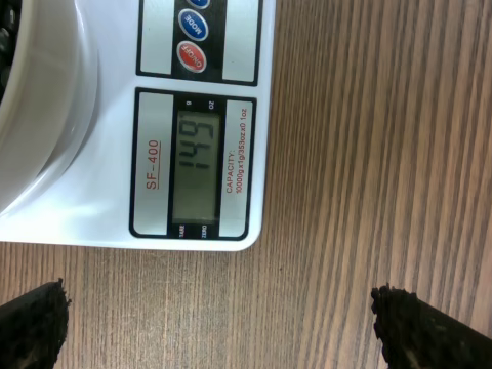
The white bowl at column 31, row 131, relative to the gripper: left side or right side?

left

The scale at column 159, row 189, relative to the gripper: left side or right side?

left

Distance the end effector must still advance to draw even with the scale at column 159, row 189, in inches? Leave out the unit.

2.6

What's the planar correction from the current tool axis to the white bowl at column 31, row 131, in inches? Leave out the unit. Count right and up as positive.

(-1.9, 1.9)

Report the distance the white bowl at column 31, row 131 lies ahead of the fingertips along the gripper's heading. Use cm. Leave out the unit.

0.9

